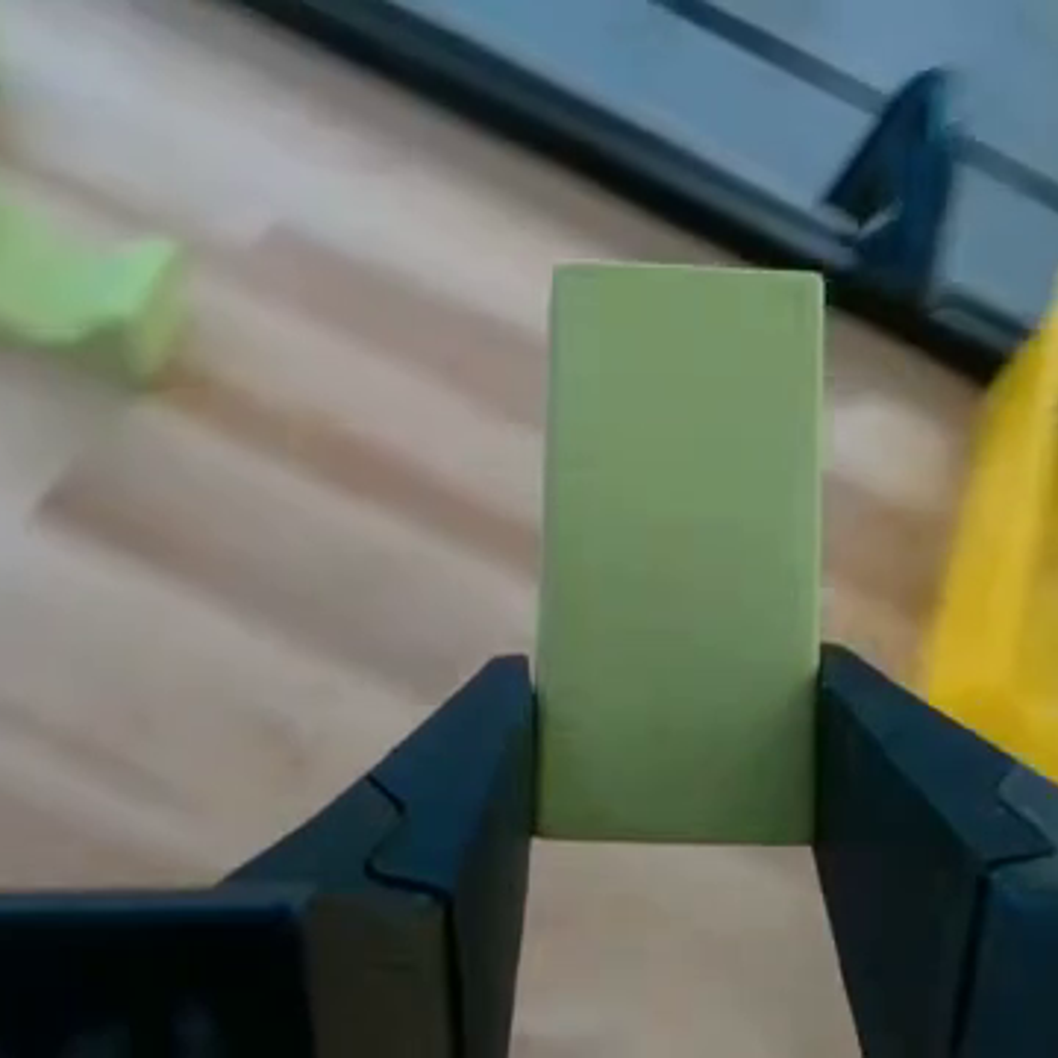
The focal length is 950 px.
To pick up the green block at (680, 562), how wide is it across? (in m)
Best guess: 0.03 meters.
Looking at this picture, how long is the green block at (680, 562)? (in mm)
Roughly 62 millimeters at its longest.
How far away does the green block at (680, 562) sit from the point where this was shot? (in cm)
The depth is 10 centimeters.
